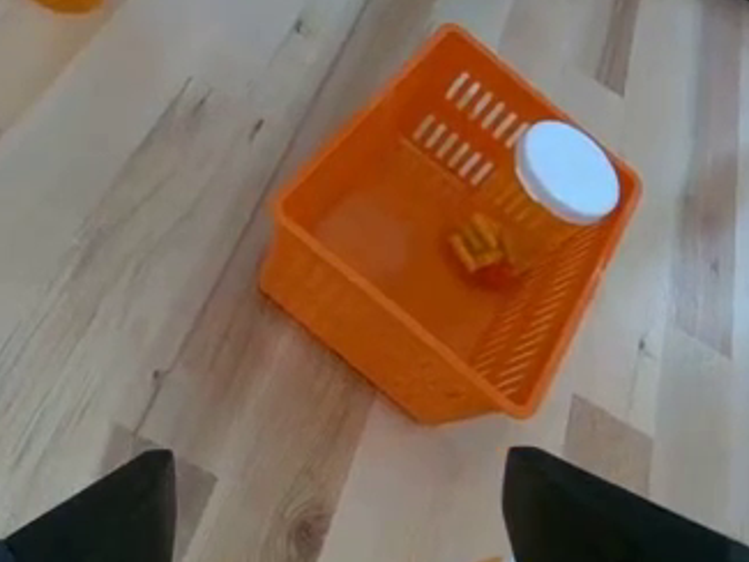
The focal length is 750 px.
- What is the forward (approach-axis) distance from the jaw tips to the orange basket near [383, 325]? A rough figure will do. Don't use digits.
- one hundred forty-six millimetres
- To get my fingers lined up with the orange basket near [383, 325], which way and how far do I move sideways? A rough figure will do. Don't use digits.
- right by twenty-four millimetres
